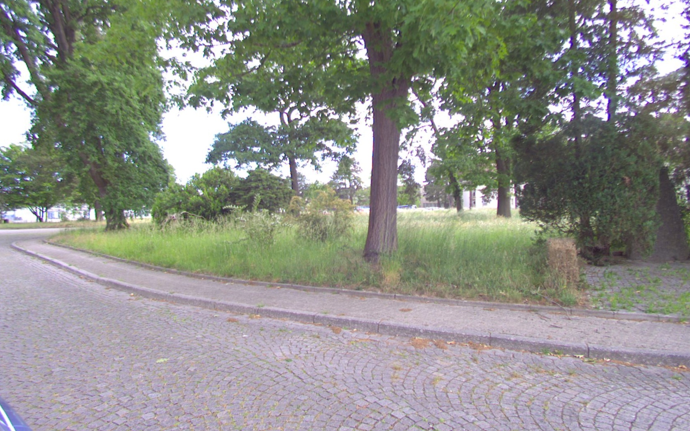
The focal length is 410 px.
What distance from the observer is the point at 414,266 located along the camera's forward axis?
27.6 feet

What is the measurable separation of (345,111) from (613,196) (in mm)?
6019

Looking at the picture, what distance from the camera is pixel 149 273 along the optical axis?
9.87 m

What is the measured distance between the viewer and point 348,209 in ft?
45.6

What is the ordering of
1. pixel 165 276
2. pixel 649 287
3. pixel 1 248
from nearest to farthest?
pixel 649 287 → pixel 165 276 → pixel 1 248

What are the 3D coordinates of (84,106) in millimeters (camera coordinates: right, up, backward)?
(-13124, 5318, -20152)

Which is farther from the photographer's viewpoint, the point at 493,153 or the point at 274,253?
the point at 493,153

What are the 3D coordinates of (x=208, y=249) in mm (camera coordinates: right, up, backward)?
(-3537, -860, -10570)

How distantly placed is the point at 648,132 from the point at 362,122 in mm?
6462

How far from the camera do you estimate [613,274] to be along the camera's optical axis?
834 cm

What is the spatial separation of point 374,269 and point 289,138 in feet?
76.6

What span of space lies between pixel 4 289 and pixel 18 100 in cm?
2345

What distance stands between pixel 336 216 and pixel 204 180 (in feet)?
43.5

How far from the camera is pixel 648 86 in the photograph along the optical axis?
386 inches

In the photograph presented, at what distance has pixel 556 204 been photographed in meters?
9.90

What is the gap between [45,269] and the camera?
11.9 metres

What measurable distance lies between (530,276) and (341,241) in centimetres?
522

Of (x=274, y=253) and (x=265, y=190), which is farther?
(x=265, y=190)

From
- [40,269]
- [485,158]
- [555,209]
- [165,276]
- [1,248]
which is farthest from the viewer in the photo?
[485,158]

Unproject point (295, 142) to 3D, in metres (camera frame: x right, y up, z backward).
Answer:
(-3.08, 4.36, -25.35)

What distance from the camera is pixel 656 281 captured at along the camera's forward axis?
304 inches

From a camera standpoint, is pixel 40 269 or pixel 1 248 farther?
pixel 1 248

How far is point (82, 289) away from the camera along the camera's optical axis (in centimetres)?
841
